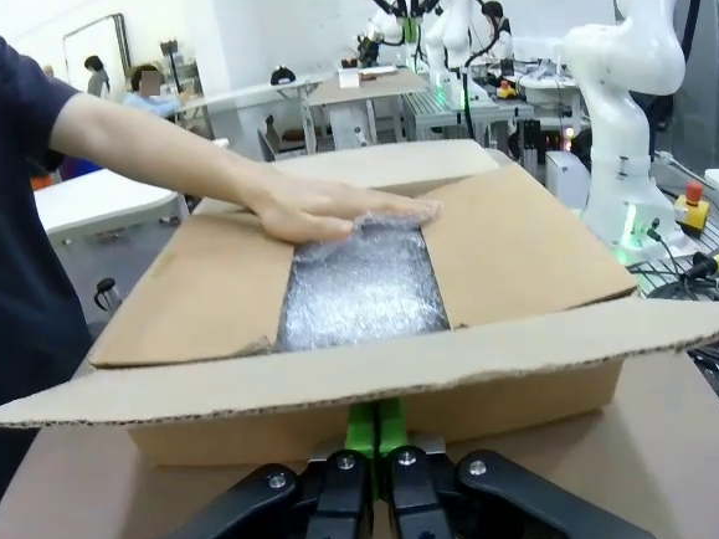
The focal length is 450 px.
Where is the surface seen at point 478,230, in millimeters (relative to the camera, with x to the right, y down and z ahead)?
(91, -30, 334)

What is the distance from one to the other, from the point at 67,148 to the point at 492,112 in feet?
6.683

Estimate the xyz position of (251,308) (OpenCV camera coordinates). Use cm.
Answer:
(-6.9, 2.5, 28.0)

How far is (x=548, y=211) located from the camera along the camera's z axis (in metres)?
0.345

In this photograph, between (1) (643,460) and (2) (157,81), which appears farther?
(2) (157,81)

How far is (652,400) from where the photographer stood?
28.3 cm

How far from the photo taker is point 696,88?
2566mm

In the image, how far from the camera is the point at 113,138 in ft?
1.350

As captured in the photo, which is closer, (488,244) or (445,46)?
(488,244)

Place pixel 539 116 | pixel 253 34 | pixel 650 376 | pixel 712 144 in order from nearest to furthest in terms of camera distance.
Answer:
pixel 650 376 → pixel 539 116 → pixel 712 144 → pixel 253 34

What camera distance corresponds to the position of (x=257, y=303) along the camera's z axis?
28.5cm

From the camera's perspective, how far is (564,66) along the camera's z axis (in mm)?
2035

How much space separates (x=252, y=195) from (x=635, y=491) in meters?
0.373

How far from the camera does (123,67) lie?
4.270 m

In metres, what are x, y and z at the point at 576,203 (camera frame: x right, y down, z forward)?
(1.061, -0.327, 2.006)

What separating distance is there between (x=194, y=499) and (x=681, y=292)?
717 mm

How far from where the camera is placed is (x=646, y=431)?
260mm

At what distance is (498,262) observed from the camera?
11.43 inches

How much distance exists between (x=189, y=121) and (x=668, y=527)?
4428mm

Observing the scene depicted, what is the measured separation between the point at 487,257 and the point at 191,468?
26.1 cm

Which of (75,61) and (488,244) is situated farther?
(75,61)

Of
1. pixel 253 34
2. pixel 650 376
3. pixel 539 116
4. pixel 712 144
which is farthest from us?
pixel 253 34

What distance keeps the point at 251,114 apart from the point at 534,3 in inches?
115.11
